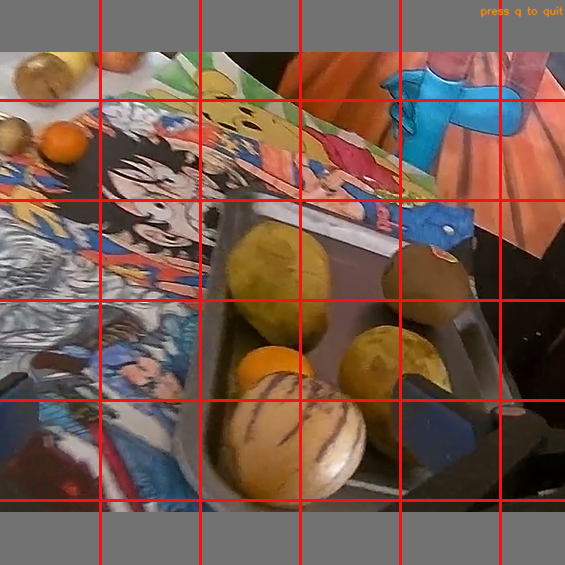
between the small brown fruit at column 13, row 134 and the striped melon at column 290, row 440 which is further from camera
Farther: the small brown fruit
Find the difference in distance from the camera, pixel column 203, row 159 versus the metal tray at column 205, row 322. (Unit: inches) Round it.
About 8 in further away.
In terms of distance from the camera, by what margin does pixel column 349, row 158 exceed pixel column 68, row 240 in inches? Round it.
By about 14 in.
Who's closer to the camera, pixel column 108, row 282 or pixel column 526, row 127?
The nearer one is pixel column 108, row 282.
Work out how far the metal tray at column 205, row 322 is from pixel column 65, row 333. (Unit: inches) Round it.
It comes to 3 in.
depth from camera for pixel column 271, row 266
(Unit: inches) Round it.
Estimated at 11 in.
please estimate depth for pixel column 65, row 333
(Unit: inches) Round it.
About 9 in from the camera.
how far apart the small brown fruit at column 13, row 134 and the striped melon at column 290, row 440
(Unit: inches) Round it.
It comes to 11 in.
